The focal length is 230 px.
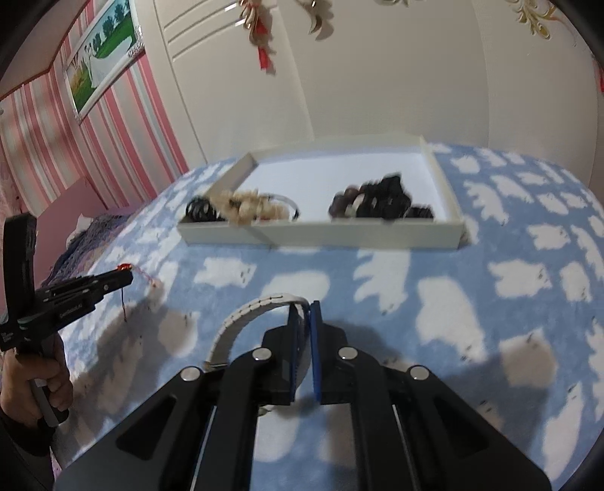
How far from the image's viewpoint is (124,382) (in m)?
0.147

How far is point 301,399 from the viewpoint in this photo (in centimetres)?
12.6

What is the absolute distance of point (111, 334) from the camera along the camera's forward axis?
196 millimetres

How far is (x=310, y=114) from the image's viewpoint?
43.2 cm

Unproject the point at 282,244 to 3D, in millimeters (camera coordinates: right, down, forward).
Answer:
(-21, -3, 241)

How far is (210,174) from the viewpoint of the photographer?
1.618ft

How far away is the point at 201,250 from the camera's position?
10.77 inches

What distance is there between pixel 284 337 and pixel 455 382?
118 millimetres

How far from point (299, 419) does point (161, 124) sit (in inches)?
64.76

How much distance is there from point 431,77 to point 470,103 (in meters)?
0.101

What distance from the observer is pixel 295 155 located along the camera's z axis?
0.412m

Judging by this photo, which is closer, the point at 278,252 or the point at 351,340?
the point at 351,340

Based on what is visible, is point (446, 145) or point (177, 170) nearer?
point (446, 145)

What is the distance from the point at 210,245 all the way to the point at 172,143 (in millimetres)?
1389

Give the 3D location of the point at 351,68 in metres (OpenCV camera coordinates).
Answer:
(0.094, -0.345, 0.341)

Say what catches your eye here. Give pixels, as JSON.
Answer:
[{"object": "grey strap", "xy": [249, 308]}]

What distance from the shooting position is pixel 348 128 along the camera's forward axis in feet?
1.418

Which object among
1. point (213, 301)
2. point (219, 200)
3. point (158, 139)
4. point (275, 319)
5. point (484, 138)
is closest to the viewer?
point (275, 319)
